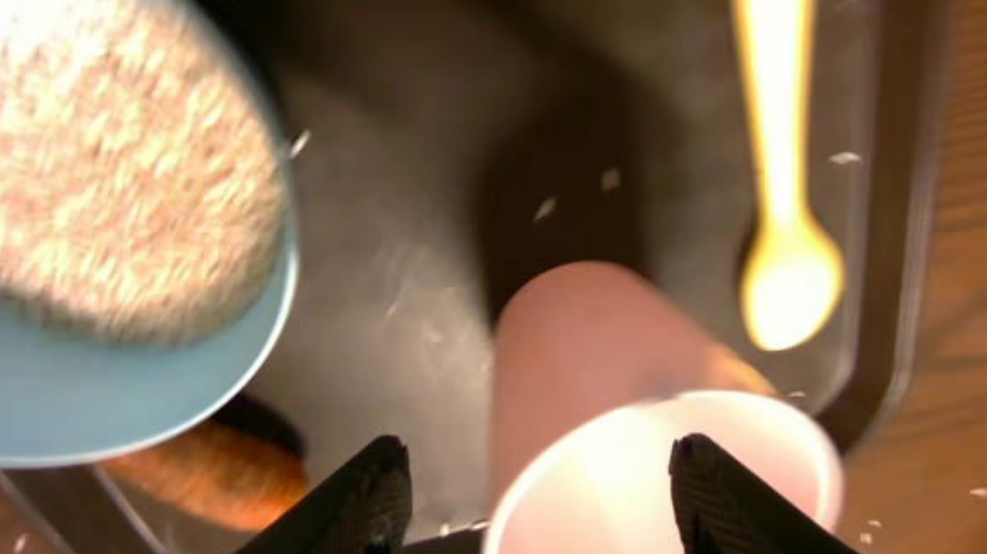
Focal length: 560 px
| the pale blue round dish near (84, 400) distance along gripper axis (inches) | 1.7 |
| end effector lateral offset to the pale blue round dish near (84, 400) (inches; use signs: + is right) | -4.6 |
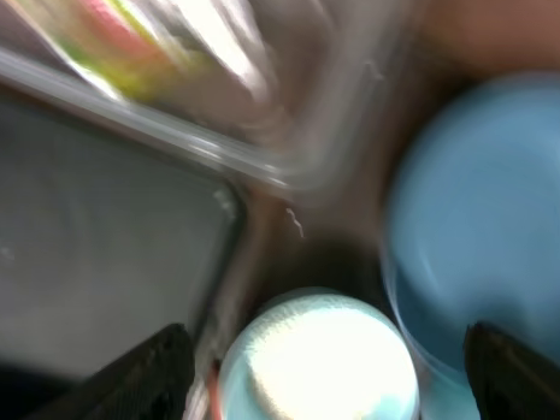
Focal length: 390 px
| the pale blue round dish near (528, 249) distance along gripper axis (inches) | 7.3 |
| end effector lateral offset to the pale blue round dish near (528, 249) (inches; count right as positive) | 6.2 |
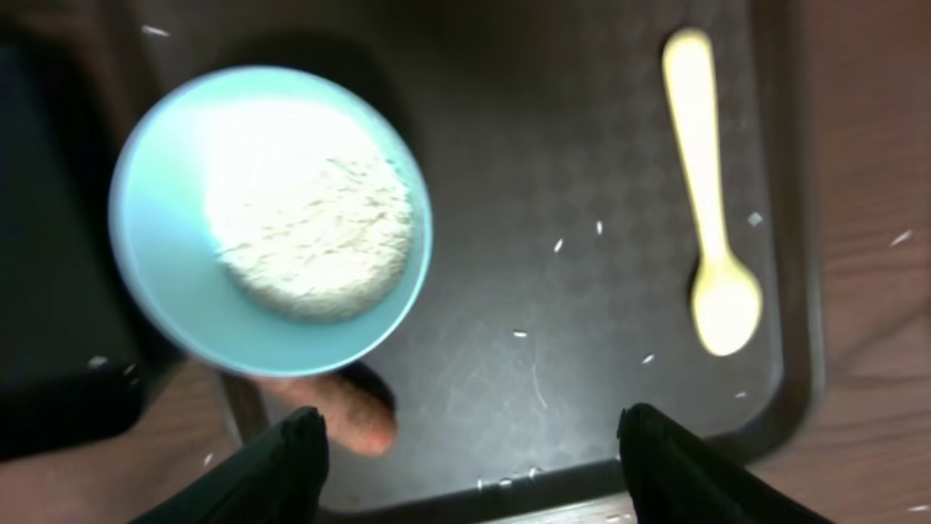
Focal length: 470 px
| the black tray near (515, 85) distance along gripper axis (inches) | 6.3 |
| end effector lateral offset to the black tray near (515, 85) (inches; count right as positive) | 0.9 |
